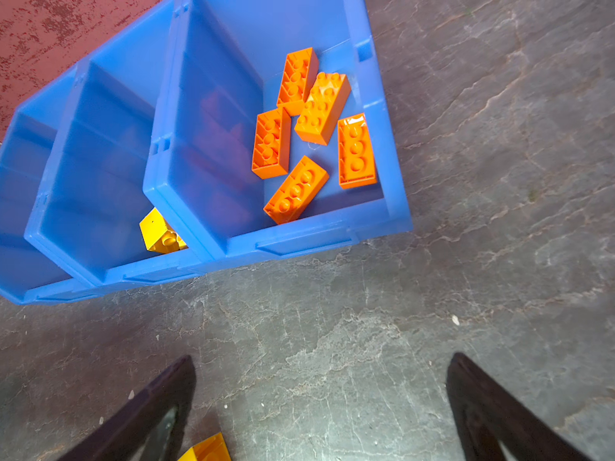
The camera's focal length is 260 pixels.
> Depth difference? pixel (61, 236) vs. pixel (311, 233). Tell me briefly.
Around 6.8 cm deeper.
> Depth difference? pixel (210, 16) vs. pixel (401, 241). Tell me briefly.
Around 4.6 cm deeper.
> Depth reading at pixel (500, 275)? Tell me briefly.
Its depth is about 17.2 cm.
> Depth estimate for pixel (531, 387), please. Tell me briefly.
The depth is 15.2 cm.
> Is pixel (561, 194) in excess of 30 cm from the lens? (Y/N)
N.
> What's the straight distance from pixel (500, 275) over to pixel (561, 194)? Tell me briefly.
That's roughly 6.6 cm.
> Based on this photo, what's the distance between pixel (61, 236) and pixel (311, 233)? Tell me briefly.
Looks like 23.9 cm.
